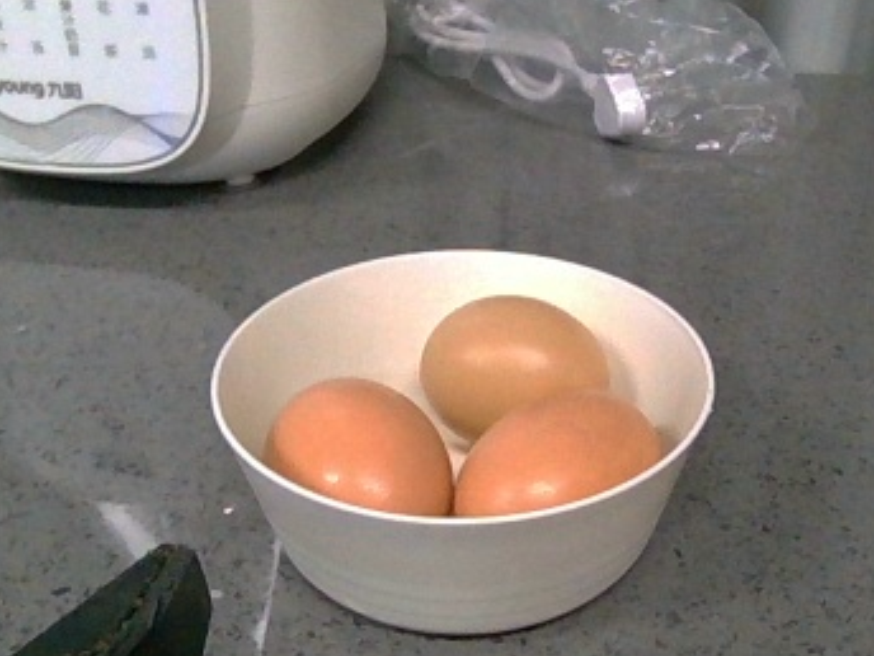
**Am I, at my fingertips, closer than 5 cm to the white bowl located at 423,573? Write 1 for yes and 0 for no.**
0

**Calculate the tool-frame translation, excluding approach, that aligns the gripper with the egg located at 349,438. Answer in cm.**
left by 4.6; down by 6.1

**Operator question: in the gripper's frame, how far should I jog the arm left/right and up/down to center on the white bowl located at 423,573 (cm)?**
left by 2.8; down by 7.4

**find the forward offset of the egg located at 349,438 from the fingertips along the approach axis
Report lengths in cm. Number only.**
11.1

